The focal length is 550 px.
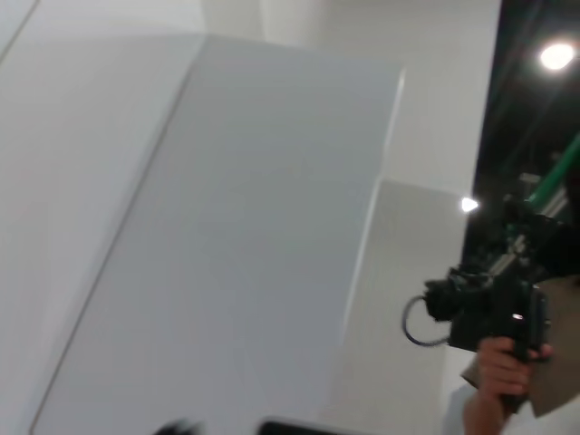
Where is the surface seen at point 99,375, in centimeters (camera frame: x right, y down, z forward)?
(-26.1, 22.0, 78.7)

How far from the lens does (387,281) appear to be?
1.827 m

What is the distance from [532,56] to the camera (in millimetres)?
3222

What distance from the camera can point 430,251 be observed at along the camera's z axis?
1858 mm

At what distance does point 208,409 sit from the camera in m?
0.763

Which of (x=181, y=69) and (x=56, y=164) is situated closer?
(x=56, y=164)

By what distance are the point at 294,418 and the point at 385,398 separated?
1.024 metres

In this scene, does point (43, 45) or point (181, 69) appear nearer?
point (43, 45)

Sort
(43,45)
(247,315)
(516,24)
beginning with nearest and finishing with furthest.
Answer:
(43,45), (247,315), (516,24)

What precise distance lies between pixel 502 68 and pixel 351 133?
109.60 inches

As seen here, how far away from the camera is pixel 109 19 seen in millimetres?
713

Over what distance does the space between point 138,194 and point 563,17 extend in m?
3.010

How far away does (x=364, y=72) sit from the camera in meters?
0.984

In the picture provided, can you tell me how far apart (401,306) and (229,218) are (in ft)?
3.507

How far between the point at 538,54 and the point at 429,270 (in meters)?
2.026

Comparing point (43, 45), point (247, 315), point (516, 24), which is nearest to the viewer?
point (43, 45)

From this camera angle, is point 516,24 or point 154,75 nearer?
point 154,75

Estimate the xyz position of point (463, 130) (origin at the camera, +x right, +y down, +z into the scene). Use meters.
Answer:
(0.650, -0.327, 2.013)

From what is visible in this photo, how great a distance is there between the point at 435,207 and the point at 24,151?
1.535m

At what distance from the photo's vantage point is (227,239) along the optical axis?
2.834 feet

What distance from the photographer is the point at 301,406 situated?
761 millimetres

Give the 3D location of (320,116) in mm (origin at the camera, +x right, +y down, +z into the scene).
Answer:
(62, -178, 949)

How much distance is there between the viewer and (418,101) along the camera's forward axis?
206.3 cm
